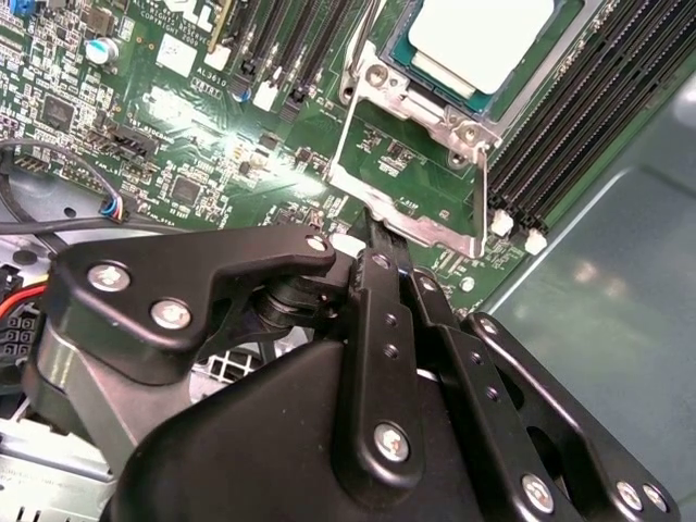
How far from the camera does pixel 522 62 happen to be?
0.171 meters

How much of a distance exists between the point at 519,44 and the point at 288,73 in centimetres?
8.9

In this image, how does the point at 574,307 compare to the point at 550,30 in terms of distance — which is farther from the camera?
the point at 574,307

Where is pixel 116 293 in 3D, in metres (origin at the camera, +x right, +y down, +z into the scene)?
(-0.036, 0.005, 0.067)

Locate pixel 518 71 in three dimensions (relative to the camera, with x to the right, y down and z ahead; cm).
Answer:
(6.9, -7.6, 17.3)

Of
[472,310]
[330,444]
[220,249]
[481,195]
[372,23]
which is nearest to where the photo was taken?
[330,444]

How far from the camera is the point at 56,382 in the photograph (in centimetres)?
7.1

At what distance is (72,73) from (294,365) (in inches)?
6.51

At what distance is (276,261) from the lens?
0.328 ft

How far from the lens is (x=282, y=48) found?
16.4 centimetres

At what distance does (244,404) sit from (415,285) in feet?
0.242

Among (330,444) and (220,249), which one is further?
(220,249)

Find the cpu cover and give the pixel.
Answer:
[419, 222]

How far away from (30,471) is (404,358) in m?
0.177

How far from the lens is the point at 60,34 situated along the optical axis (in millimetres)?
162

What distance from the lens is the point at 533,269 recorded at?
0.710 ft

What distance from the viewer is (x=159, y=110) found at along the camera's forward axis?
0.586 feet

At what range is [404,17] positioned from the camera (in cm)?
16.0
